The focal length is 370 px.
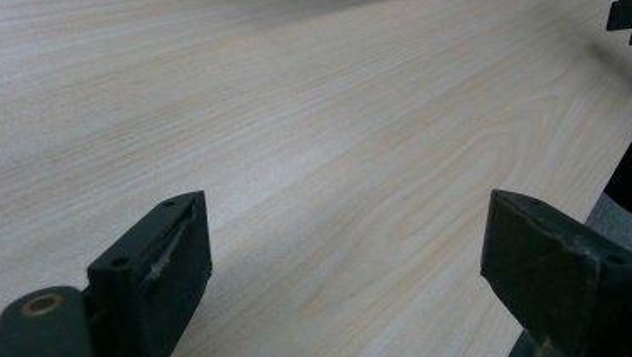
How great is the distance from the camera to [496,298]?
0.162 meters

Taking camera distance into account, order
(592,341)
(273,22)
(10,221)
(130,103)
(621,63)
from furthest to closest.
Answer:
(621,63) → (273,22) → (130,103) → (10,221) → (592,341)

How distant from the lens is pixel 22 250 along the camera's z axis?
0.353ft

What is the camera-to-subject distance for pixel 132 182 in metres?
0.129

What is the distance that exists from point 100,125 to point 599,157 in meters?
0.307

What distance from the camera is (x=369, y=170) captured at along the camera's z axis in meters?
0.172

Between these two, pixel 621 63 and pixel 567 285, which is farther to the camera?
pixel 621 63

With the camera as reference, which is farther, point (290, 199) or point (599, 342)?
point (290, 199)

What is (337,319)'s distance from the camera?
131mm

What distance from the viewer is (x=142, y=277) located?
0.064 meters

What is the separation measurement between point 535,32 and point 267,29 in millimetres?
262

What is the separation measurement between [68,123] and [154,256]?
9.2 cm

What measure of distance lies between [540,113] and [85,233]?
0.280m

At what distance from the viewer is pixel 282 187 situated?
0.151m

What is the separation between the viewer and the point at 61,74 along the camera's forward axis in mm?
140

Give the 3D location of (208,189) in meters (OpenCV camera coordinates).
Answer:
(-0.041, 0.004, 0.139)

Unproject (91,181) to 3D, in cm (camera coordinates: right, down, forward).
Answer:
(-7.6, 0.1, 12.4)

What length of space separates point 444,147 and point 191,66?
13.5 centimetres

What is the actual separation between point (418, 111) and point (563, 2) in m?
0.318

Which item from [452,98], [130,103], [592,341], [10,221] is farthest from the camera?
[452,98]

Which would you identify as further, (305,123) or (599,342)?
(305,123)

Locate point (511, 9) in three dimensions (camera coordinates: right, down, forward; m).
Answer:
(0.178, -0.154, 0.332)

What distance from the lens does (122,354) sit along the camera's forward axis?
65 mm
